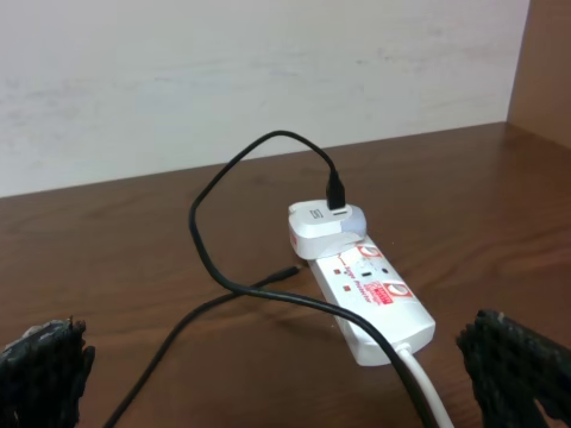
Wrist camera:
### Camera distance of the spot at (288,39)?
roughly 540 mm

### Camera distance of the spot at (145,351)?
roughly 302 mm

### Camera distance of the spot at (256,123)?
roughly 586 mm

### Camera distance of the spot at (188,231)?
roughly 446 mm

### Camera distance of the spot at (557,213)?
roughly 431 mm

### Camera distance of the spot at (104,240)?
roughly 440 mm

